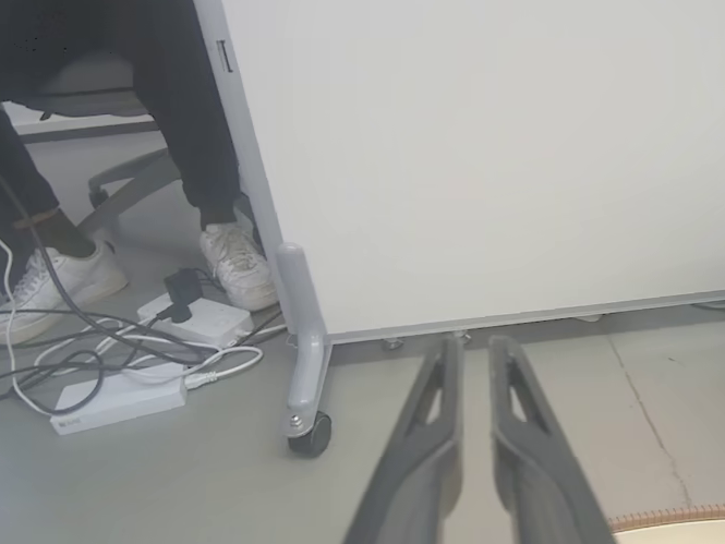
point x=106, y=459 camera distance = 85.8 cm
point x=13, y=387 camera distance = 106.5 cm
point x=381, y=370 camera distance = 91.6 cm
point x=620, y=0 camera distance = 61.5 cm
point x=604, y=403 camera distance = 73.8 cm
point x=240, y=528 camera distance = 69.5 cm
